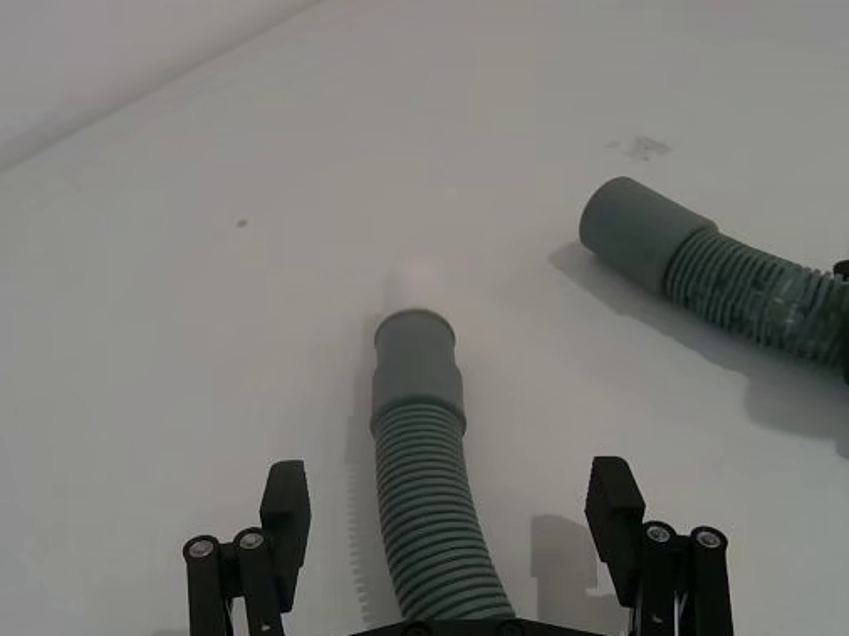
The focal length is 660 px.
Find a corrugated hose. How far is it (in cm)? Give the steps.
Position in the image: (433, 521)
Opposite edges: (377, 480), (466, 461)
Size in the image = √((466 - 377)² + (480 - 461)²) = 91 px
True size ≈ 2.0 cm
Distance = focal length × true size / size in the image = 660 × 2.0 / 91 = 14.5 cm
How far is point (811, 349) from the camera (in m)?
0.178
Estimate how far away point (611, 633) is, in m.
0.143
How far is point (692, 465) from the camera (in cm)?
17.3
